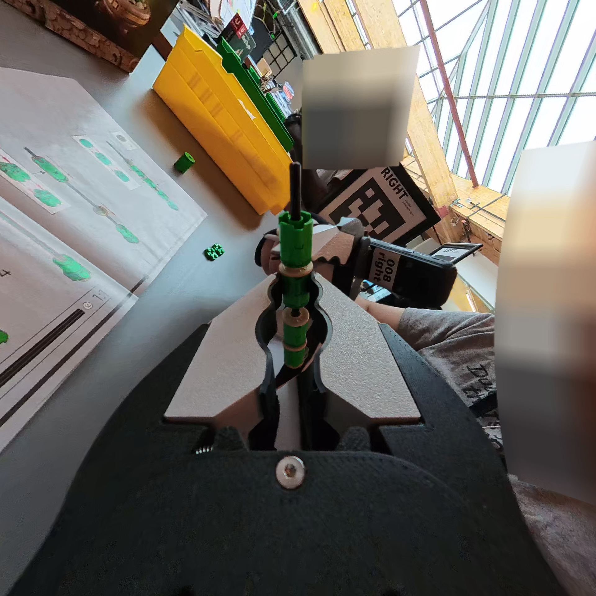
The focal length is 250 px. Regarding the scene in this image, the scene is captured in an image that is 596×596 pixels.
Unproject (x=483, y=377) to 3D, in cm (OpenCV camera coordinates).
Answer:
(26.5, 11.3, 35.7)

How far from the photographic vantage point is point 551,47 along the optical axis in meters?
4.100

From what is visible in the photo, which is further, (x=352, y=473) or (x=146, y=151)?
(x=146, y=151)

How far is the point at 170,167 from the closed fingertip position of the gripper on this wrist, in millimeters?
285

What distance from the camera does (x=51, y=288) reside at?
13.2 centimetres

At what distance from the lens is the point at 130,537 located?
4.2 cm

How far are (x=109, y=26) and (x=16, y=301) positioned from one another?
0.386 meters

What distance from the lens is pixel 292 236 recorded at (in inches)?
4.43

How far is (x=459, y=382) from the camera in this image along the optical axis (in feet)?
1.208

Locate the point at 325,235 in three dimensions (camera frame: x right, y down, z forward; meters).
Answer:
(0.019, -0.042, 0.168)

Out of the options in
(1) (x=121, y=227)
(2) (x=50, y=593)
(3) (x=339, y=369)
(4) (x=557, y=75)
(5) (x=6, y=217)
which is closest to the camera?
(2) (x=50, y=593)

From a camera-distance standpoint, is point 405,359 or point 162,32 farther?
point 162,32

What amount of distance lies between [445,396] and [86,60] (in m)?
0.477

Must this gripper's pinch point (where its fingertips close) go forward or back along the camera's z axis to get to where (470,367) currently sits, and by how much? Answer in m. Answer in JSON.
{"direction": "forward", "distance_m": 0.225}

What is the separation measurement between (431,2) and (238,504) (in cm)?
785.4

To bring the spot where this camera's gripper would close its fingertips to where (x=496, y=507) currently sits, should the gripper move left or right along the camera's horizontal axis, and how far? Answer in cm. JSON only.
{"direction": "right", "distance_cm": 3.9}

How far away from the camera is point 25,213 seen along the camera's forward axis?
0.490 feet

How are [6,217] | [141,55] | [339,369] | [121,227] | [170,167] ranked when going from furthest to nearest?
[141,55] → [170,167] → [121,227] → [6,217] → [339,369]

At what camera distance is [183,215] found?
294 millimetres

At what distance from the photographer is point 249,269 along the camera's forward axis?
0.363 m

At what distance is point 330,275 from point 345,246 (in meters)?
0.033

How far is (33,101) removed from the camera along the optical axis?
7.87 inches

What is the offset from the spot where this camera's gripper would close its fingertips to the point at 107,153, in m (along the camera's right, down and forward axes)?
(-0.182, -0.124, 0.088)

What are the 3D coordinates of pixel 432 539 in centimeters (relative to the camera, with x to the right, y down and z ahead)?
(2.2, 4.0, 4.2)

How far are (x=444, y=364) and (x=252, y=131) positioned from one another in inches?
19.92

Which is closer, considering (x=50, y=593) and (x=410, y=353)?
(x=50, y=593)

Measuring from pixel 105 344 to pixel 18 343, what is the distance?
39 millimetres
